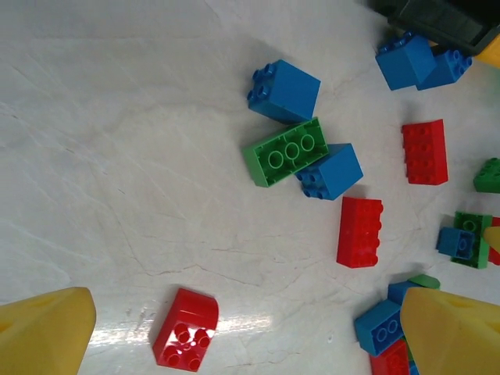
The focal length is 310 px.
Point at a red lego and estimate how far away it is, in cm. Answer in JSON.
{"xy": [181, 344], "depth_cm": 20.4}
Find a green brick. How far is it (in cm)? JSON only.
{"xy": [285, 152], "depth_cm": 23.1}
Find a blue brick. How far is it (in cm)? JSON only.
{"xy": [326, 179], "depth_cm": 23.9}
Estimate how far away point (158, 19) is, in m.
0.20
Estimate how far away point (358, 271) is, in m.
0.31
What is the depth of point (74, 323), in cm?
8.3
